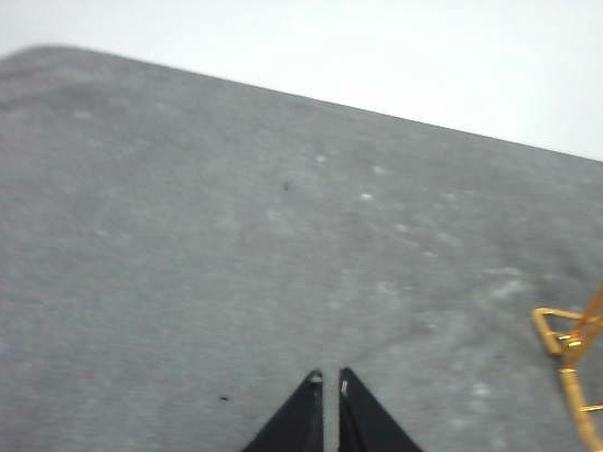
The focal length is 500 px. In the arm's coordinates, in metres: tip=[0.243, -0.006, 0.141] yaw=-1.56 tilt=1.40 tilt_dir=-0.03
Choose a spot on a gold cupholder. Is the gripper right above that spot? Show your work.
Gold cupholder: at (589, 365)
Going straight down, the gripper lands: below the picture
Offset right in the picture ≈ 0.205 m
Offset up in the picture ≈ 0.171 m
Picture right, in the arm's axes = (cos(yaw), sin(yaw)) = (cos(-1.56), sin(-1.56)) = (0.011, -1.000)
Picture up, in the arm's axes = (-sin(yaw), cos(yaw)) = (1.000, 0.011)
Move = offset right * picture right + offset up * picture up = 0.205 * (0.011, -1.000) + 0.171 * (1.000, 0.011) = (0.173, -0.203) m
New position = tip + move = (0.243, -0.006) + (0.173, -0.203) = (0.416, -0.209) m
Length of the move = sqrt(0.173^2 + (-0.203)^2) = 0.267 m
Lined up (within 0.02 m)? 0.267 >= 0.02, so no
